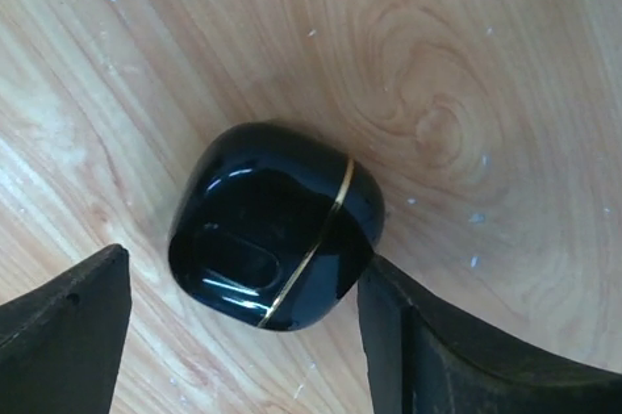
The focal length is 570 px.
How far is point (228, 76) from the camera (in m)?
0.125
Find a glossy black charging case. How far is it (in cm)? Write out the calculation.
Position in the image: (276, 229)
Opposite edges: (186, 192), (366, 266)
Size in the image = √((366 − 186)² + (266 − 192)²) = 195 px
Physical size ≈ 4.3 cm
Distance = focal length × physical size ÷ size in the image = 570 × 4.3 ÷ 195 = 12.6 cm
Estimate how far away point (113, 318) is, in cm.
13.2
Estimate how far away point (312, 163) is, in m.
0.120
